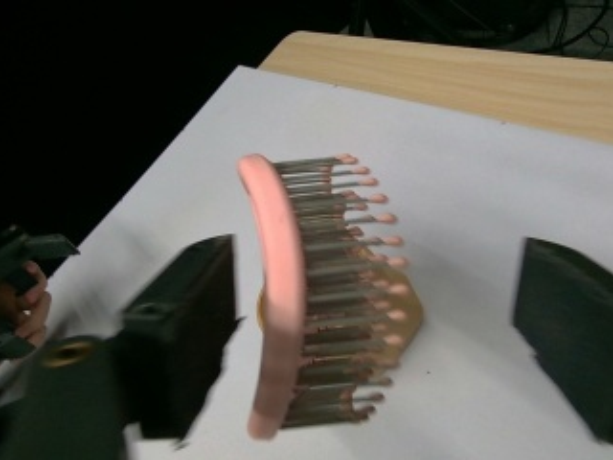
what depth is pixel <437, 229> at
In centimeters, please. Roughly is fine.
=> 31 centimeters
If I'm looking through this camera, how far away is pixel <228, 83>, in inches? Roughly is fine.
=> 23 inches
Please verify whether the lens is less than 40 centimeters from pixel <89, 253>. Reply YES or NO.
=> NO
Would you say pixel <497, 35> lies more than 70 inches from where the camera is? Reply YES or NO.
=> NO
